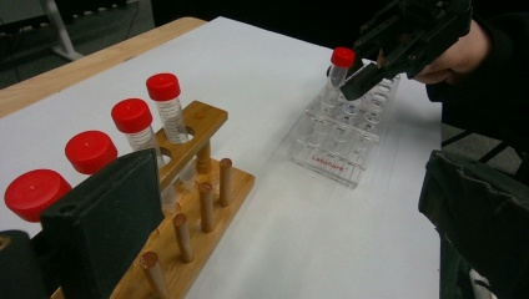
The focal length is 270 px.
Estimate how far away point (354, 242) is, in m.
0.255
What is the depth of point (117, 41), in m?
1.794
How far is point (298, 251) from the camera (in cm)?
24.4
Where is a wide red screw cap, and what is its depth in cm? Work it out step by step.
Pixel: (131, 111)
Opposite edges: (115, 124), (147, 108)
Span in the image = √((147 - 115)² + (124 - 108)²) = 36 px
Physical span ≈ 2.0 cm
Depth = focal length · physical span / span in the image = 270 · 2.0 / 36 = 15.0 cm
